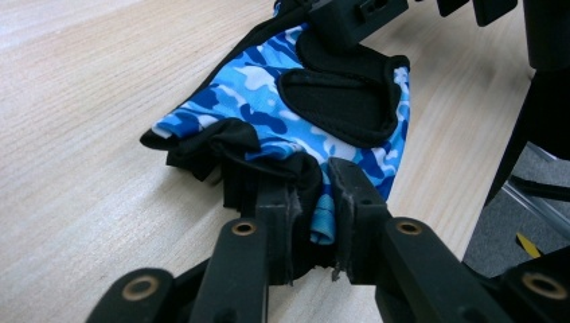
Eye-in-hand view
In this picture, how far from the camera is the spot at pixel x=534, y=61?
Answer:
164 mm
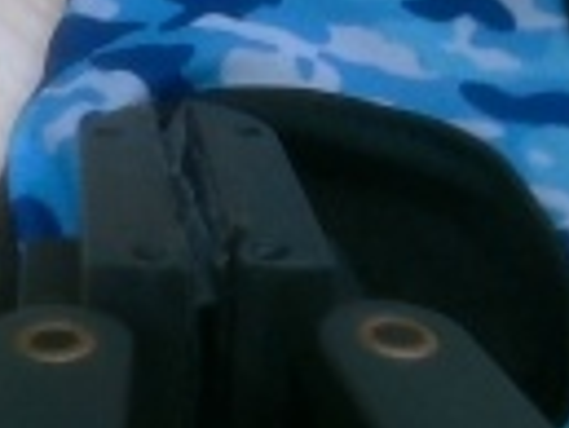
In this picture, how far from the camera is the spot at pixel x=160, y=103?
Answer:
99 mm
